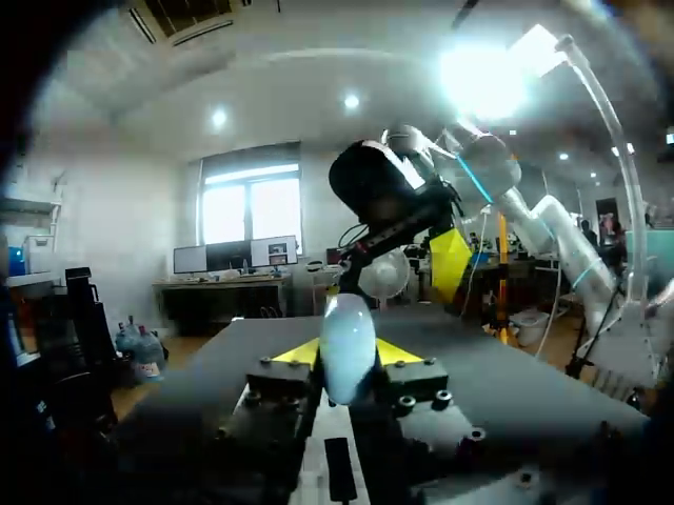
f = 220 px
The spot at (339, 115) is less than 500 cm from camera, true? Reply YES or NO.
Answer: YES
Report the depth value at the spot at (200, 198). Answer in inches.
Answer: Somewhere near 105.3 in.
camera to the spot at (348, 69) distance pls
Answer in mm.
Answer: Close to 1525 mm.
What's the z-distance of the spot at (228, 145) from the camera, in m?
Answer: About 2.426 m from the camera.
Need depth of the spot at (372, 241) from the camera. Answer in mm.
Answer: 221 mm from the camera.
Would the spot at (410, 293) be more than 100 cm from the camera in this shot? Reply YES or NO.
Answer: YES
